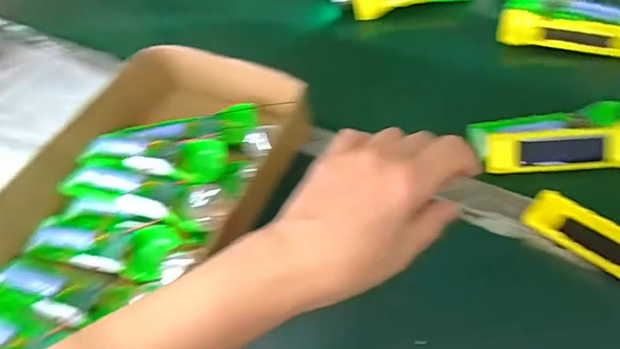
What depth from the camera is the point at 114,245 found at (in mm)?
421

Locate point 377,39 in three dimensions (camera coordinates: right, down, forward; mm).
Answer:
(107, -212, 696)

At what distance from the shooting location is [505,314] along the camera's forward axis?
405 mm

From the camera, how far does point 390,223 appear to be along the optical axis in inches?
9.14

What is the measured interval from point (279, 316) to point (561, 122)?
0.382 metres

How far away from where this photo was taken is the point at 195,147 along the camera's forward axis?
458 millimetres

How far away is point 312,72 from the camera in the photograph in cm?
74.2

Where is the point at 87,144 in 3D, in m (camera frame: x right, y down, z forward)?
(-0.239, -0.032, 0.489)

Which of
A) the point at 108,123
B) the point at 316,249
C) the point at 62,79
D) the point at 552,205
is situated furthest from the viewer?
the point at 62,79

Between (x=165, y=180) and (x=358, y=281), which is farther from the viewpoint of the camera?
(x=165, y=180)

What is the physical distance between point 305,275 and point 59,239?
1.060 ft

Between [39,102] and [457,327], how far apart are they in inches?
25.19

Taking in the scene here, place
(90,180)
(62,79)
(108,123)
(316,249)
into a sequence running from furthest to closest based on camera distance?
(62,79) → (108,123) → (90,180) → (316,249)

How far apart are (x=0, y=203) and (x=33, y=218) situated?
3.3cm

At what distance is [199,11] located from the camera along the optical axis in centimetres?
99.7

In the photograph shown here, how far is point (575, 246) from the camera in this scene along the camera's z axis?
1.245 feet

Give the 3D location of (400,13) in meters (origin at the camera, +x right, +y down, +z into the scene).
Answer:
(0.140, -0.247, 0.676)

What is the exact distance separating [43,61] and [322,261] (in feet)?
2.075

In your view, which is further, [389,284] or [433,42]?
[433,42]

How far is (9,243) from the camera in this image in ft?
1.467

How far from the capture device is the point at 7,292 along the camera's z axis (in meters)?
0.425

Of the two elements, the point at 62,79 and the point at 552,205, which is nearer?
the point at 552,205

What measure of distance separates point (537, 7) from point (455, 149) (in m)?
0.491
